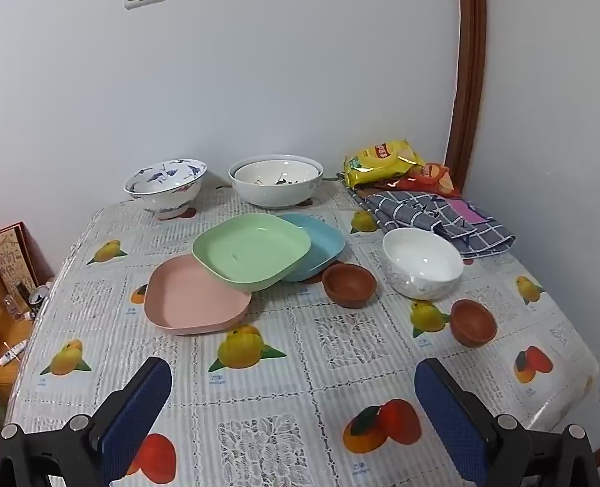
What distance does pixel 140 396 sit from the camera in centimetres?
7.6

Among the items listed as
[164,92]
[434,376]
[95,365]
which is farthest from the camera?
[164,92]

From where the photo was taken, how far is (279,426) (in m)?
0.239

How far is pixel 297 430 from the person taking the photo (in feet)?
0.774

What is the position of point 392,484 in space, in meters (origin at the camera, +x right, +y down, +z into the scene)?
(0.087, 0.215, 0.187)

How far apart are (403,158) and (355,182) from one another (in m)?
0.125

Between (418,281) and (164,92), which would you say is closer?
(418,281)

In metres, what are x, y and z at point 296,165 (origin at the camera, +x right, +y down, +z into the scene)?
(-0.007, -0.183, 0.664)

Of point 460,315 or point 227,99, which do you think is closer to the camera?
point 460,315

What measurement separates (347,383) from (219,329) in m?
0.160

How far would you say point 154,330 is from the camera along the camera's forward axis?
32.8 cm

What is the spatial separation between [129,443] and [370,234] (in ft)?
1.647

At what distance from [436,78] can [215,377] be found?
2.774ft

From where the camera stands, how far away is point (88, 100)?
487 mm

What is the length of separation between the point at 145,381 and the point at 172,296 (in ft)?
1.045

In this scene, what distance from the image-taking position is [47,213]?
0.581 m

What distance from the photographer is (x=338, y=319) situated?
0.357 meters

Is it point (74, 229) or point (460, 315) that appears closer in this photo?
point (460, 315)

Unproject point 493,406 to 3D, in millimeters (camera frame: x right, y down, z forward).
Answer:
(228, 180, 243)

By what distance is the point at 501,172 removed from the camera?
2.050 ft

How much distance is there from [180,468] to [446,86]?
963mm

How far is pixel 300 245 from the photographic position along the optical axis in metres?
0.394

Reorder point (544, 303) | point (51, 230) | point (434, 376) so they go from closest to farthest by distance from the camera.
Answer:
point (434, 376) → point (544, 303) → point (51, 230)
